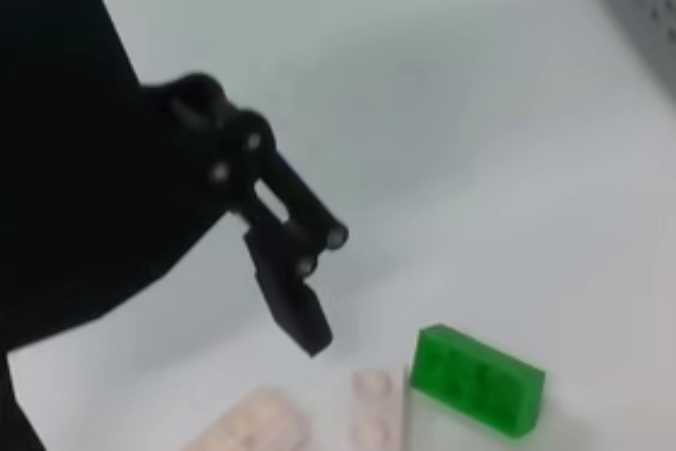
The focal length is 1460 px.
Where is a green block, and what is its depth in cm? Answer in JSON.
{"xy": [459, 372], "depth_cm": 36.9}
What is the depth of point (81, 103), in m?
0.285
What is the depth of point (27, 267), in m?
0.297
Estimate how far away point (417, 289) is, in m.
0.401
